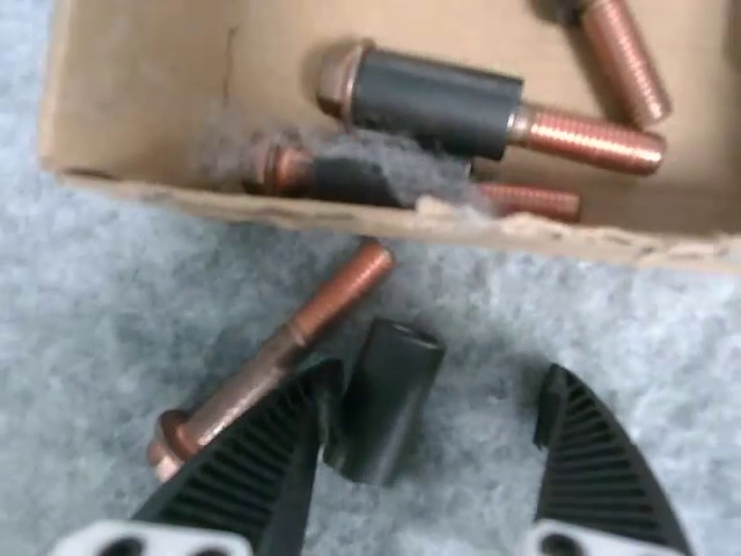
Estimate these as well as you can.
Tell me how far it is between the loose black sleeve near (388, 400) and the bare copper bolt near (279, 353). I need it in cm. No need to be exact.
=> 3
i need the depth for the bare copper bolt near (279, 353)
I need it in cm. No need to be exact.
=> 12
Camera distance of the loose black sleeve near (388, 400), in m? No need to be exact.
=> 0.12
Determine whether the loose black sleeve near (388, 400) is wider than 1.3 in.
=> Nope
